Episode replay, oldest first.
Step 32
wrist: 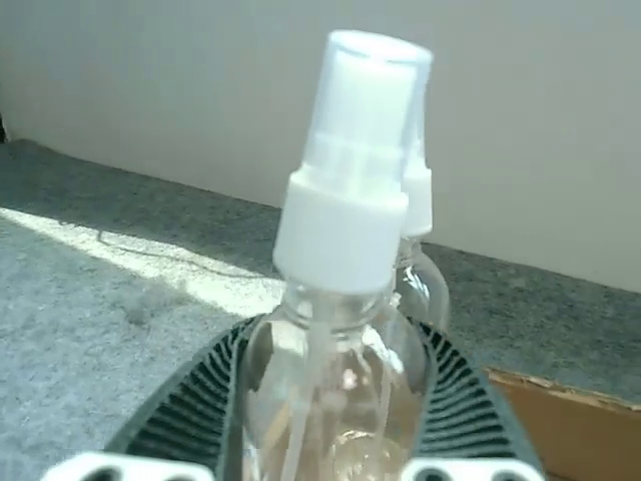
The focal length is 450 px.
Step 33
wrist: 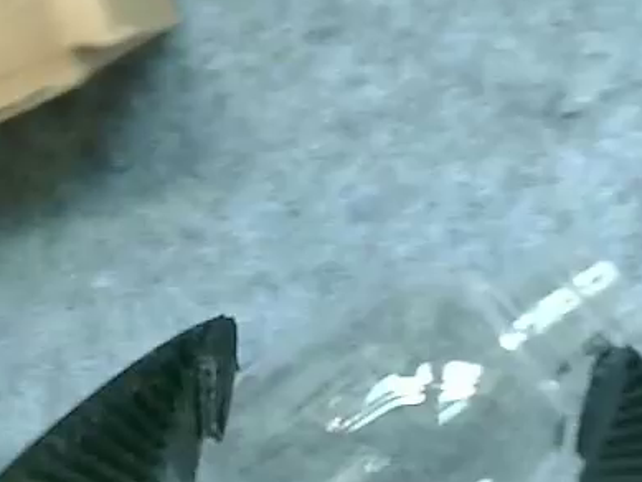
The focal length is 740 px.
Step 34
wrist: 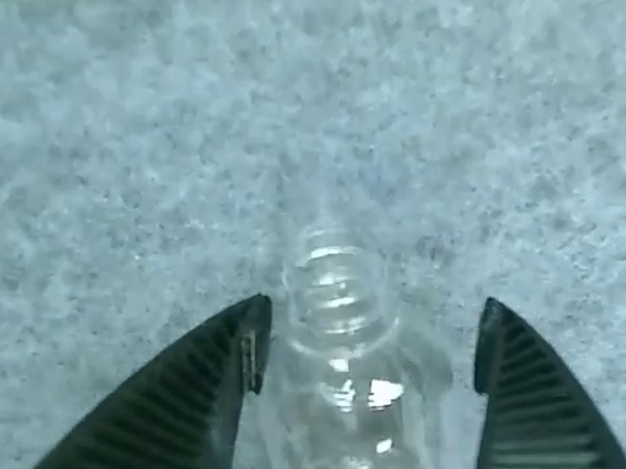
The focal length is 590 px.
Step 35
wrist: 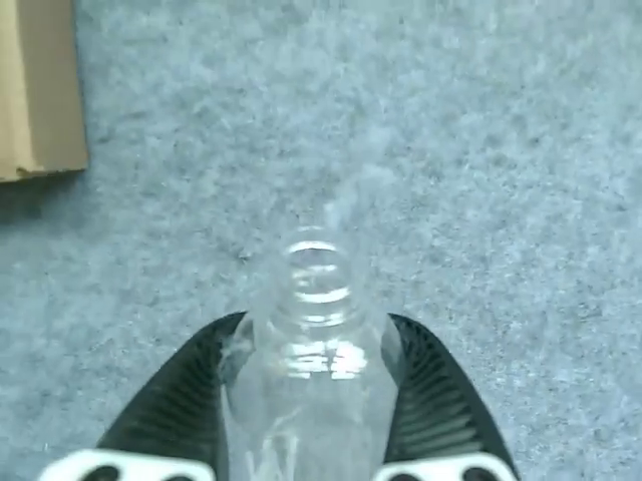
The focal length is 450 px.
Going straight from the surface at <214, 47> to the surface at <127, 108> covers four centimetres.
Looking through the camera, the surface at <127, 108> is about seventeen centimetres away.
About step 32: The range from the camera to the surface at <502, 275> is thirty-two centimetres.
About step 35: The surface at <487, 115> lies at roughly eighteen centimetres from the camera.
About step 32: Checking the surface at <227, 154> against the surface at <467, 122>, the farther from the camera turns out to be the surface at <227, 154>.
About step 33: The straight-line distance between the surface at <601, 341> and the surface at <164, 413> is eight centimetres.
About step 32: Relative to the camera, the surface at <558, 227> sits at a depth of thirty-one centimetres.
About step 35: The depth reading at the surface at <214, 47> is seventeen centimetres.
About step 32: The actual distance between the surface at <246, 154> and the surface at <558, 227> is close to twenty-six centimetres.
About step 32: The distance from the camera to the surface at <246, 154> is forty-one centimetres.
